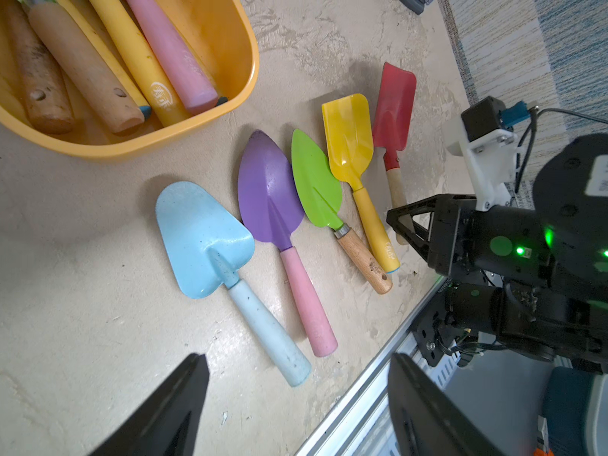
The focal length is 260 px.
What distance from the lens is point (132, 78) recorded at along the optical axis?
0.614 feet

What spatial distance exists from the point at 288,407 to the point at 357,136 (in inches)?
11.30

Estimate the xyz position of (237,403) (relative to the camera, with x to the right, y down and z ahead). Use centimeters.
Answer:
(-6.0, 14.9, 23.5)

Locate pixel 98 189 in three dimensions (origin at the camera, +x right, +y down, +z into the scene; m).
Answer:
(-0.154, -0.027, 0.188)

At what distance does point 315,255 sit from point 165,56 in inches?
8.33

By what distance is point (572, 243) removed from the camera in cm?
15.1

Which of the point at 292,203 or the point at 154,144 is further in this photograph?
the point at 292,203

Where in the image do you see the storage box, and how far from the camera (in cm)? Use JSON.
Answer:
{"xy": [250, 75], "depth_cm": 18.8}

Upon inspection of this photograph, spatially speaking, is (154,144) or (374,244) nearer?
(154,144)

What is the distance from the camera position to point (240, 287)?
225mm

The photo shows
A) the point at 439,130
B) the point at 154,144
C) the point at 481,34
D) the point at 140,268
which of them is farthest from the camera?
the point at 481,34

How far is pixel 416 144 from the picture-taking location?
1.285ft

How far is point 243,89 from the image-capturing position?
184 mm

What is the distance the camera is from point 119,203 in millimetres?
194

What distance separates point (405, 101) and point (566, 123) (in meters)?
0.34

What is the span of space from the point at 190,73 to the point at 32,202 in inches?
5.33

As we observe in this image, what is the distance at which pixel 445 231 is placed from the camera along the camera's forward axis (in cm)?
24.5

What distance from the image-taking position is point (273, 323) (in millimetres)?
231
